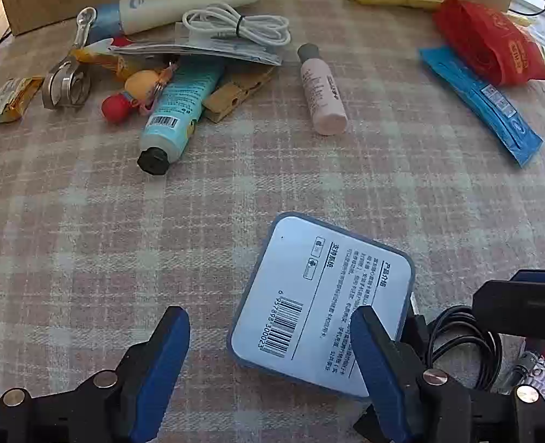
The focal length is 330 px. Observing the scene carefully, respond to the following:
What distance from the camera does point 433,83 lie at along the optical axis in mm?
224

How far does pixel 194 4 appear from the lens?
0.693 ft

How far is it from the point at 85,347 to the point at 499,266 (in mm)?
234

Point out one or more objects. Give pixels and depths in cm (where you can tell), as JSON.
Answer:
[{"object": "barcode label", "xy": [282, 326], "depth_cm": 12.6}, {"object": "pink bottle", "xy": [322, 93], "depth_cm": 18.2}, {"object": "white cable", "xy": [238, 25]}]

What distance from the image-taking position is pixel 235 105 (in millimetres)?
194

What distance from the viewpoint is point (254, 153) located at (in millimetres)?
185

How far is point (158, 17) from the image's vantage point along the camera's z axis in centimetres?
21.0

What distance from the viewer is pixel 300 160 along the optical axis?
18.5cm

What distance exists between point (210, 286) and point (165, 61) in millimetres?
141

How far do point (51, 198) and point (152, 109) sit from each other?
8.1 cm

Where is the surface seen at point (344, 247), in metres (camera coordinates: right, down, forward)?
(0.031, 0.011, 0.141)

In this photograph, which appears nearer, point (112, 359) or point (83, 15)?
point (112, 359)

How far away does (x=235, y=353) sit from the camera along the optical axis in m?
0.121

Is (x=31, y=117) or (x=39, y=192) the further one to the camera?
(x=31, y=117)

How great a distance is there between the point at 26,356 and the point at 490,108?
349 millimetres

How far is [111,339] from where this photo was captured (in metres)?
0.141

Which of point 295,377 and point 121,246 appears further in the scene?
point 121,246

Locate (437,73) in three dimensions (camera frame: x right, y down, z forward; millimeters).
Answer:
(127, -114, 216)
